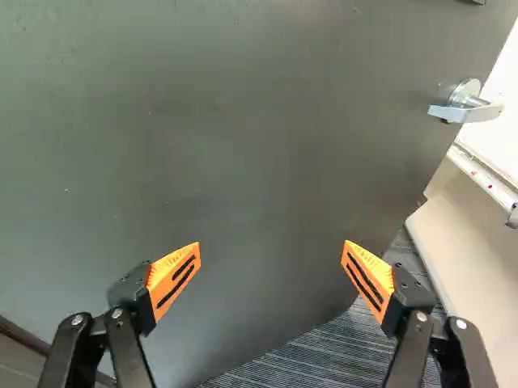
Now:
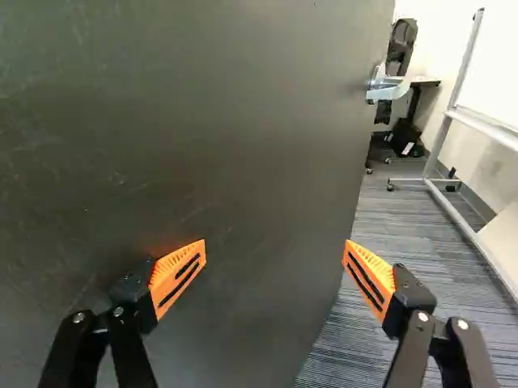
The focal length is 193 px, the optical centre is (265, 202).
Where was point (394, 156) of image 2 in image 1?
hidden
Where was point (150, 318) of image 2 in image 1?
on the gripper
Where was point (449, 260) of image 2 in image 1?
hidden
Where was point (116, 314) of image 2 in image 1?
on the gripper
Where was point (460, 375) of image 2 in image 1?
on the gripper
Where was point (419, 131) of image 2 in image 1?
hidden
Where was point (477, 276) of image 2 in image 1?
[401, 246]
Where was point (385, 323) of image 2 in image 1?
on the gripper
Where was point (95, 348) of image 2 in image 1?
on the gripper
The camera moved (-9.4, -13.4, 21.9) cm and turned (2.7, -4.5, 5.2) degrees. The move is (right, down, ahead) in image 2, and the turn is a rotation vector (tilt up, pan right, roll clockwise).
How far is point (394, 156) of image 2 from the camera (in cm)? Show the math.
In image 1: hidden, so can't triangulate
Depth ≈ 232.1 cm
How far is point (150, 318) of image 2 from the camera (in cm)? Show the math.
In image 1: it moves with the camera, so can't triangulate
Depth ≈ 11.8 cm
